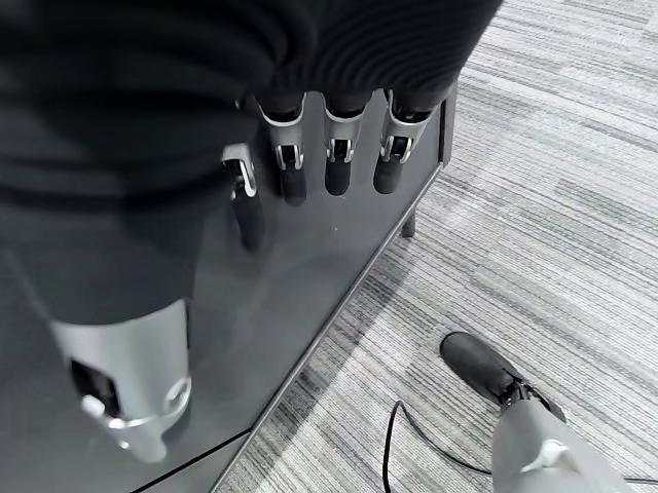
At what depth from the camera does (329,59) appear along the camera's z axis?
5.9 centimetres

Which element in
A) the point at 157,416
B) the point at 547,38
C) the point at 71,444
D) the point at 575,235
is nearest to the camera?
the point at 157,416

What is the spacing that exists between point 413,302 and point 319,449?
1.037 ft

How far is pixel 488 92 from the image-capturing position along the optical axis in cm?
66.3

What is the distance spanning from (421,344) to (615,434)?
29.1cm

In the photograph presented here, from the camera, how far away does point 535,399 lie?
1.502 feet

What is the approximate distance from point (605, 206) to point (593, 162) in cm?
8.4

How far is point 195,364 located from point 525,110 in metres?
0.738

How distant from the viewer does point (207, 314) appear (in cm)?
18.7

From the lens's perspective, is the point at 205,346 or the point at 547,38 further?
the point at 547,38

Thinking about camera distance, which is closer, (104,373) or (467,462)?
(104,373)

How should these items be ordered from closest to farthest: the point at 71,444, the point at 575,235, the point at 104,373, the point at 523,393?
the point at 104,373 < the point at 71,444 < the point at 523,393 < the point at 575,235

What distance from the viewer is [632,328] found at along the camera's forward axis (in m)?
0.488

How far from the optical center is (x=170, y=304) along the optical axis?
0.254 ft

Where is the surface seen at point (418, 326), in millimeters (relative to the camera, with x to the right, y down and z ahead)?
(195, 118, 584)

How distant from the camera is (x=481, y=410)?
1.710 ft

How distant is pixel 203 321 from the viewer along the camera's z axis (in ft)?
0.616

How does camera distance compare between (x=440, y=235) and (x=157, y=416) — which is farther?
(x=440, y=235)

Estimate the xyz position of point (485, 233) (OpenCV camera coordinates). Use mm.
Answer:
(318, -49, 590)

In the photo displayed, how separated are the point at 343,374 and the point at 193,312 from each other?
485 mm

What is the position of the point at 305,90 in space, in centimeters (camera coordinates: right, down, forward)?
(-0.1, -3.5, 6.7)

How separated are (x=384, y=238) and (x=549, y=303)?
1.153 ft

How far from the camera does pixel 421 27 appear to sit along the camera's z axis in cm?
5.5
